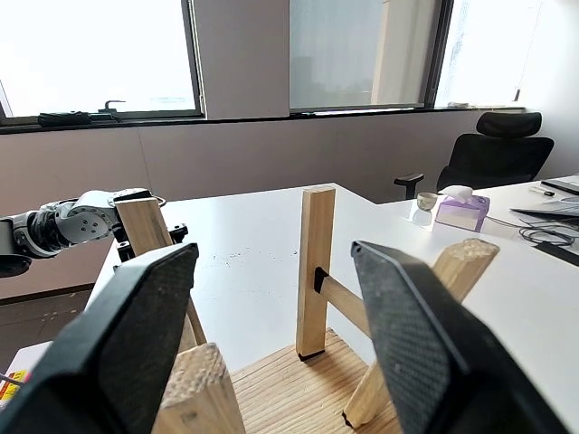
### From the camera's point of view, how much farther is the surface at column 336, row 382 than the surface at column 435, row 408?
Estimated 9.5 inches.

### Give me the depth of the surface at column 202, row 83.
Roughly 49.3 inches from the viewpoint.

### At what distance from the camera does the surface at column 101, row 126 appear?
47.6 inches, roughly.

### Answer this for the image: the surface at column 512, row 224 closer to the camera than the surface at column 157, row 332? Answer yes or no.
no

